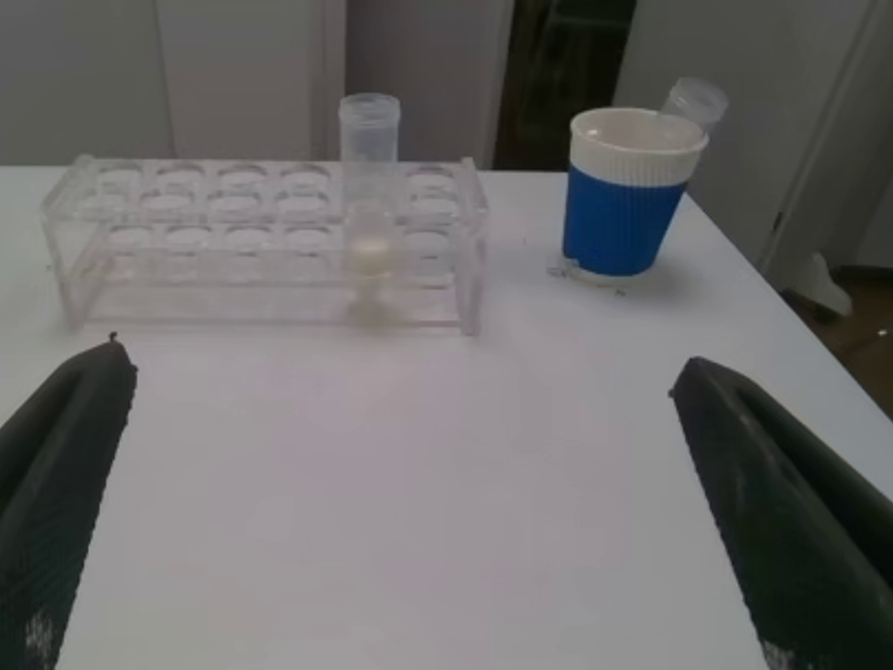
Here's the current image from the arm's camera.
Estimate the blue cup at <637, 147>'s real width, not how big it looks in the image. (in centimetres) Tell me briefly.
I'd put it at 6.3 centimeters.

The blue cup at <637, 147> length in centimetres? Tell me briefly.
10.4 centimeters.

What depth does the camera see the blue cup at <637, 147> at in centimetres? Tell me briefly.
The camera is 43.5 centimeters from the blue cup at <637, 147>.

